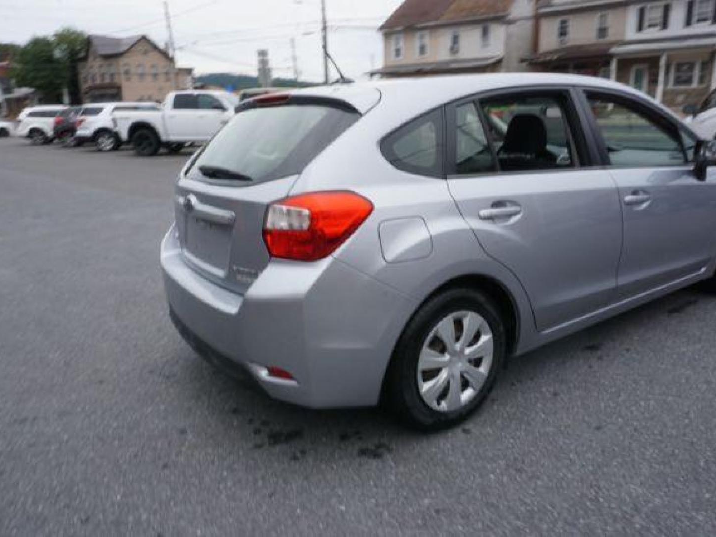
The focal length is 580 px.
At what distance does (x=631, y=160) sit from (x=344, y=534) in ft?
8.84

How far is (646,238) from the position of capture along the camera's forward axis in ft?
11.1

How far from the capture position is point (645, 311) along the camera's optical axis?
414 cm

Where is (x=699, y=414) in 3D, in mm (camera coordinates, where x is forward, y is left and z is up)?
(2782, -1631, -697)

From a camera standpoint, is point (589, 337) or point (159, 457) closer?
point (159, 457)

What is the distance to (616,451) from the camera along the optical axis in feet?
8.29

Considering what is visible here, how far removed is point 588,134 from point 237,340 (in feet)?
7.12

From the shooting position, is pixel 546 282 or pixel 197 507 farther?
pixel 546 282

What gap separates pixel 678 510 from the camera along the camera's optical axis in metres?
2.16

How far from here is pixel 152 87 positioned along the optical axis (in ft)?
211

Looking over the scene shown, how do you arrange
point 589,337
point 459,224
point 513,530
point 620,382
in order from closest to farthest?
1. point 513,530
2. point 459,224
3. point 620,382
4. point 589,337

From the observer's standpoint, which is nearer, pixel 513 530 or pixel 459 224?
pixel 513 530

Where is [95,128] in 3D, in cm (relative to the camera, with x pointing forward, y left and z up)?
(2083, 940, 503)

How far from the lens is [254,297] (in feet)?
7.59

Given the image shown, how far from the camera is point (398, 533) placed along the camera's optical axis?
210 cm

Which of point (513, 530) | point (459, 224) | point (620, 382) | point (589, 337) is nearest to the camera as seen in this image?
point (513, 530)

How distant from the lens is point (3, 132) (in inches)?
1425

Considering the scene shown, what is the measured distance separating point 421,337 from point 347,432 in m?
0.62

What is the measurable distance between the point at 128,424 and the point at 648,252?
3031 millimetres

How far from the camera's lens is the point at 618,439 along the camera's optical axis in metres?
2.61

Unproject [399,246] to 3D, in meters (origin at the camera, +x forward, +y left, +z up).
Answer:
(2.34, -0.17, 0.09)

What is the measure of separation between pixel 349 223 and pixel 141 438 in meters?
1.45

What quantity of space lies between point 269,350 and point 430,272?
0.74m
